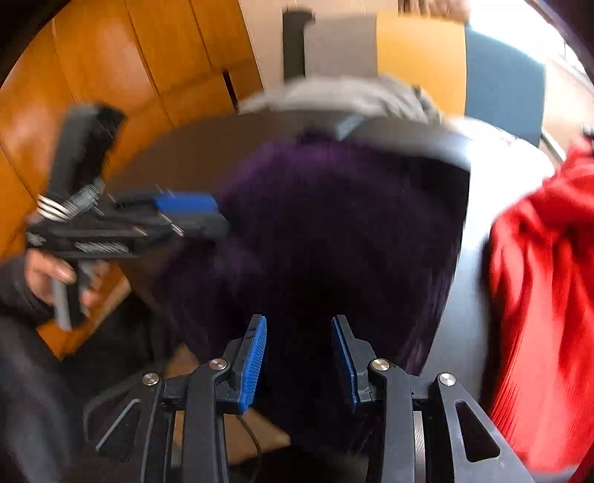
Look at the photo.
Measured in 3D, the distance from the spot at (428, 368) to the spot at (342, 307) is three inches.
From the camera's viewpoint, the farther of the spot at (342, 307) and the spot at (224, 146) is the spot at (224, 146).
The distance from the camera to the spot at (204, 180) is fourteen inches.
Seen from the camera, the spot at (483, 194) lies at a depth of nine inches.
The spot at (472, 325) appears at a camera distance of five inches.
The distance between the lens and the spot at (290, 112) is twenty inches.
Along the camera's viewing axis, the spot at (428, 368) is five inches out.
